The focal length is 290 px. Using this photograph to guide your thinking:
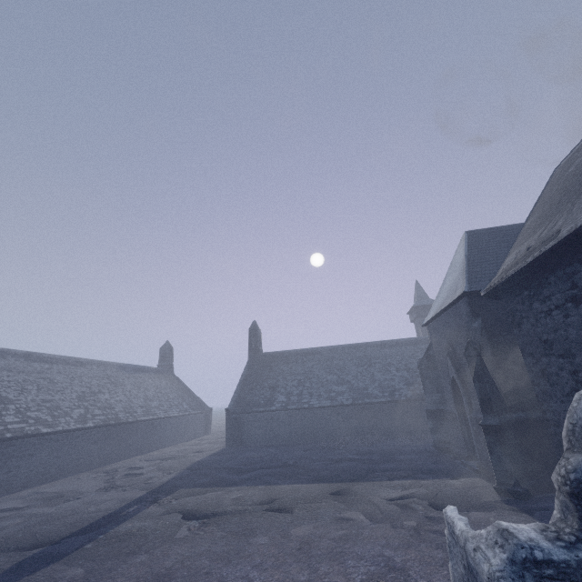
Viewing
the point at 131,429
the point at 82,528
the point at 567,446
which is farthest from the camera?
the point at 131,429

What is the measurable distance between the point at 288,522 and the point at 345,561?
9.84 ft

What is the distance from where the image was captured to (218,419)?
71.8 meters

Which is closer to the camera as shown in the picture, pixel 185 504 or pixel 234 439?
pixel 185 504

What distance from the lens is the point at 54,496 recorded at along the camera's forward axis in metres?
14.9

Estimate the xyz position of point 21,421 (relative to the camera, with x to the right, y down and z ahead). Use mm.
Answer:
(-16678, 8072, 18000)

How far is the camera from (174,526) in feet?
32.6

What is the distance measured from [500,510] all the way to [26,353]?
32.3 m

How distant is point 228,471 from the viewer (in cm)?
1716

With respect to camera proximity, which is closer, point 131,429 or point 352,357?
point 131,429

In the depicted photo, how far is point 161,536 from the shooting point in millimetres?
9180

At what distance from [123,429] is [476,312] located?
27940 mm

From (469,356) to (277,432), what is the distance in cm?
1963

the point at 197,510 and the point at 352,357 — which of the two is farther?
the point at 352,357

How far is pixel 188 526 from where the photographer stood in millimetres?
9844

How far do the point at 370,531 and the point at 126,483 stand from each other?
47.4 ft

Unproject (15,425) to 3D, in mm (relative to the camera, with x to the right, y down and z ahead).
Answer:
(-16558, 8074, 17516)

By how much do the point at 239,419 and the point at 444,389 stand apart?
1802 centimetres

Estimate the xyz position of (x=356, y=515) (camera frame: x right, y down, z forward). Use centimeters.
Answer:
(218, 742, 963)

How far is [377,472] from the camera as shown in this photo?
14453mm

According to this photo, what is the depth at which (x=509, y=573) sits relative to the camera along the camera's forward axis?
3.32 metres

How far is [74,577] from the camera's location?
728 centimetres

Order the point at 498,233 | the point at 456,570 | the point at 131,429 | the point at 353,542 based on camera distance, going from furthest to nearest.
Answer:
the point at 131,429, the point at 498,233, the point at 353,542, the point at 456,570
